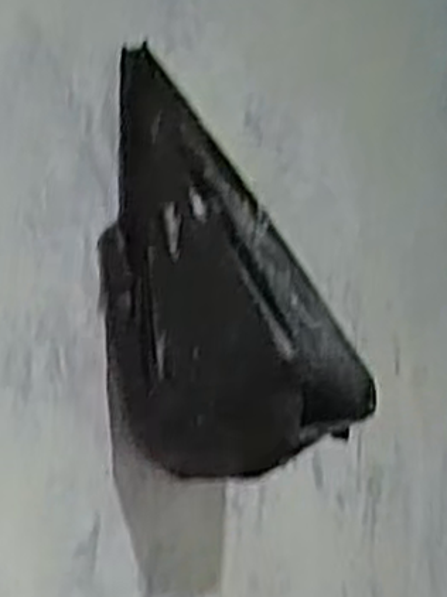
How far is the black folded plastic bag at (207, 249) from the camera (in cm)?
58.8
